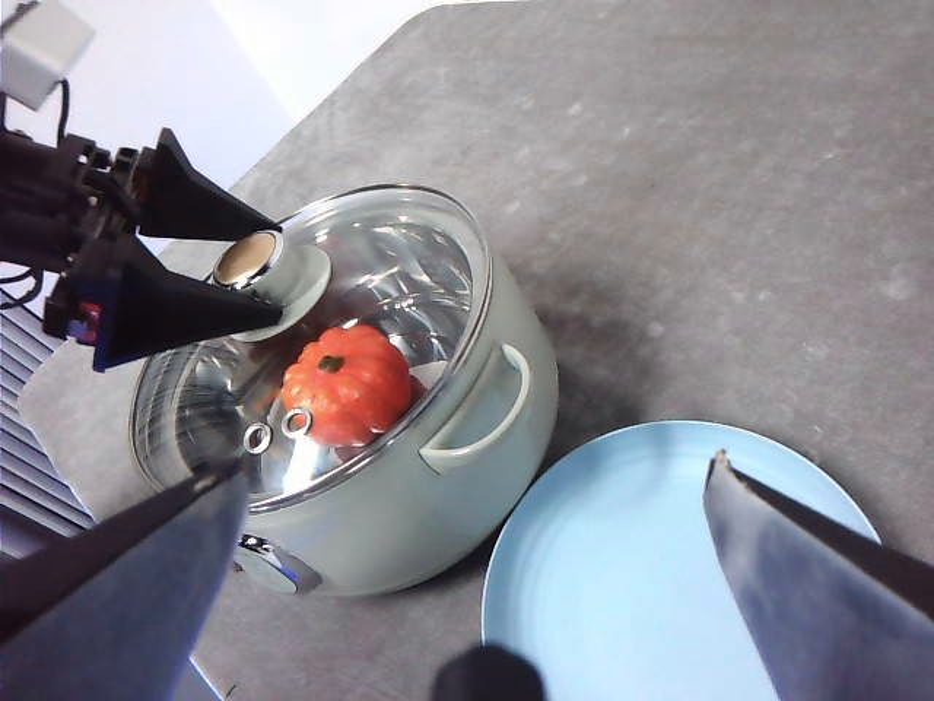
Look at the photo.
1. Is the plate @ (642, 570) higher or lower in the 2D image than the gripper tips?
The plate @ (642, 570) is lower in the 2D image.
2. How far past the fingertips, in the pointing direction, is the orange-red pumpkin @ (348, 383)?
246 mm in the pointing direction.
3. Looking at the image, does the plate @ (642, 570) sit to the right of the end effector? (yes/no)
yes
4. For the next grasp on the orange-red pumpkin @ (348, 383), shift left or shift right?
Left, that's it.
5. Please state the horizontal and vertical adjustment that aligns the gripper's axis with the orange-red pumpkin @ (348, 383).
It's 78 mm to the left and 90 mm down in the gripper's frame.
